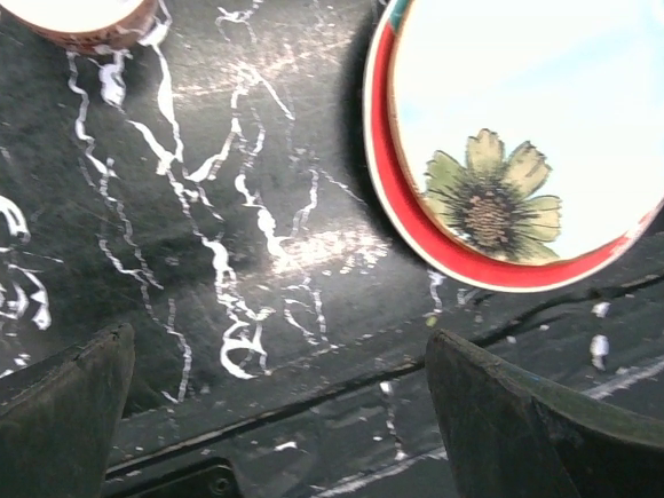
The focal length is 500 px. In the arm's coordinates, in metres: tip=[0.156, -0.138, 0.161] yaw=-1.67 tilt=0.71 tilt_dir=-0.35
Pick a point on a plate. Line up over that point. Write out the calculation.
Plate: pixel (548, 97)
Where the gripper would land: (226, 260)
Gap right in the image ≈ 0.188 m
Gap up in the image ≈ 0.097 m
Image right, in the arm's axes = (cos(yaw), sin(yaw)) = (cos(-1.67), sin(-1.67)) = (-0.099, -0.995)
Image up, in the arm's axes = (-sin(yaw), cos(yaw)) = (0.995, -0.099)
Move = gap right · image right + gap up · image up = 0.188 · (-0.099, -0.995) + 0.097 · (0.995, -0.099) = (0.078, -0.197) m
Goal = tip + move = (0.156, -0.138) + (0.078, -0.197) = (0.234, -0.335) m
Length of the move = √(0.078² + (-0.197)²) = 0.212 m
Lined up before moving (within 0.02 m)? 0.212 ≥ 0.02, so no
